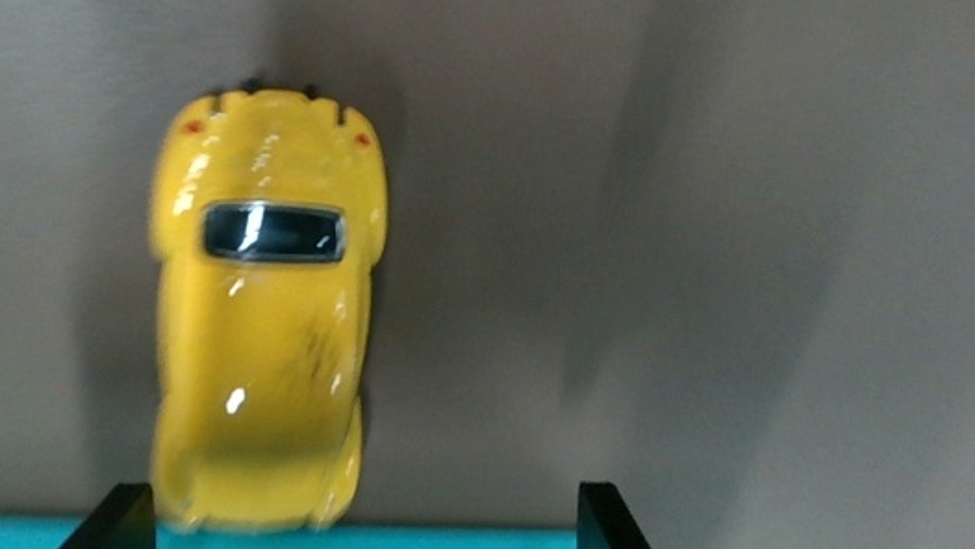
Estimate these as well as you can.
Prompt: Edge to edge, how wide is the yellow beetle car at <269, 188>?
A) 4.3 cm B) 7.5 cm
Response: A) 4.3 cm

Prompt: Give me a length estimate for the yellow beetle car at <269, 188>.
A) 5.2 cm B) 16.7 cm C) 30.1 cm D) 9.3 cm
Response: D) 9.3 cm

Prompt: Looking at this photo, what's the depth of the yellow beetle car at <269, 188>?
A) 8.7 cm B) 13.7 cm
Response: B) 13.7 cm

